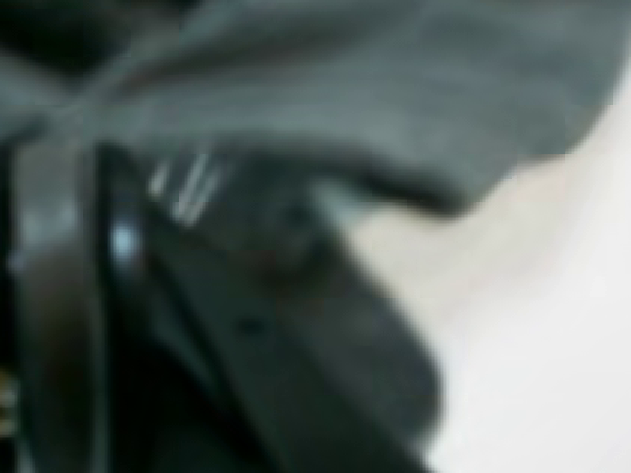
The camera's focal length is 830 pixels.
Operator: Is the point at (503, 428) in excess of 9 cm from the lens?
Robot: Yes
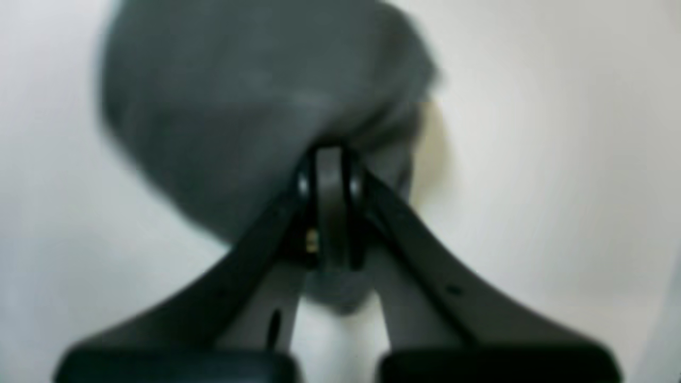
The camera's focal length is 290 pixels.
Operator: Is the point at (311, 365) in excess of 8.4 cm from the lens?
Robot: Yes
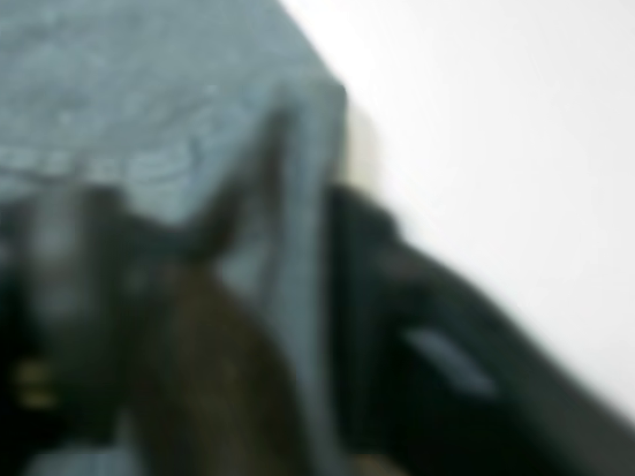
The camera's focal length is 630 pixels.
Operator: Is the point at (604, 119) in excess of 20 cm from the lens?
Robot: No
